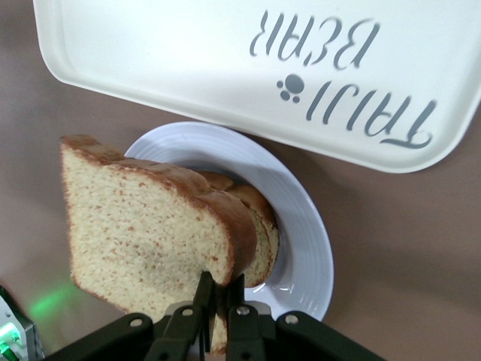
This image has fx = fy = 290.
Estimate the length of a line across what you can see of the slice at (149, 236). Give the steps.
True size ≈ 14.9 cm
Opposite edges: (67, 212), (269, 271)
Size in the image = sqrt((269 - 67)^2 + (271 - 212)^2) = 210 px
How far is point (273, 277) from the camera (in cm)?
24.3
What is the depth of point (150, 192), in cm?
15.2
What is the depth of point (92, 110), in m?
0.31
